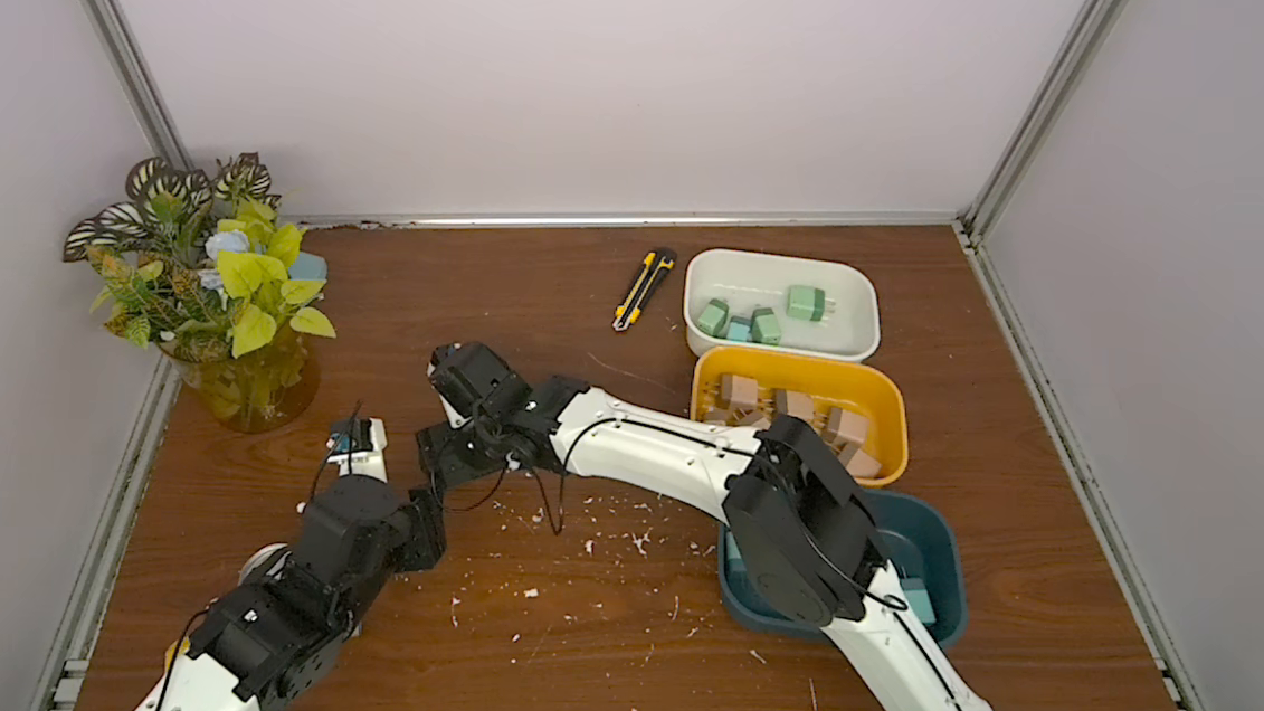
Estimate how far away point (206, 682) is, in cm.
53.2
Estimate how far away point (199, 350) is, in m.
0.842
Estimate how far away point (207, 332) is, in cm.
87.9
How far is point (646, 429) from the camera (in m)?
0.642
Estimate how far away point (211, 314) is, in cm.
90.1
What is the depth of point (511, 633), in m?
0.845
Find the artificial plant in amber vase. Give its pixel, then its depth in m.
(228, 285), 0.819 m
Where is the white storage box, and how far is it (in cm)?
(770, 302), 111.1 cm
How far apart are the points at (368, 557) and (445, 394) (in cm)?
19.2
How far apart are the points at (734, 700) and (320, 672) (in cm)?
43.7
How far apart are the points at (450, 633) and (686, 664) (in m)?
0.247
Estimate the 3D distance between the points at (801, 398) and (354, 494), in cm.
60.5
